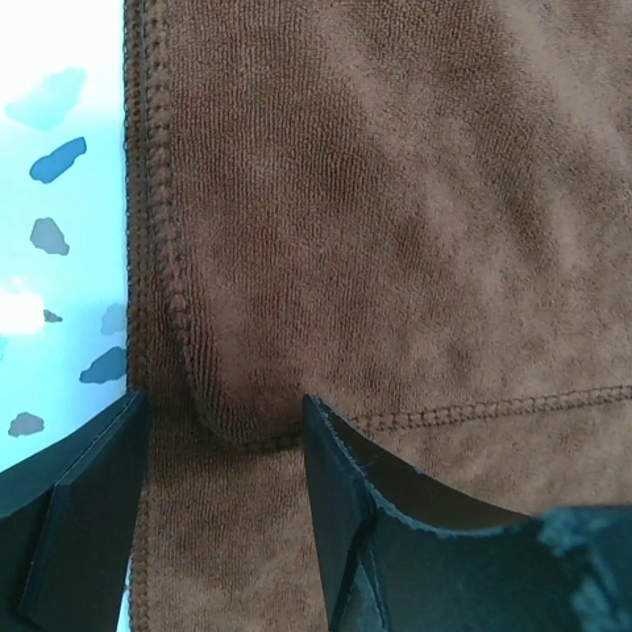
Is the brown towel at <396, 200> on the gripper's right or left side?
Right
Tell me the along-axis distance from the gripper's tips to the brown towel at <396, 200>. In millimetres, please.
~41 mm
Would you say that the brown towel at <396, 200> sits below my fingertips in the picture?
No
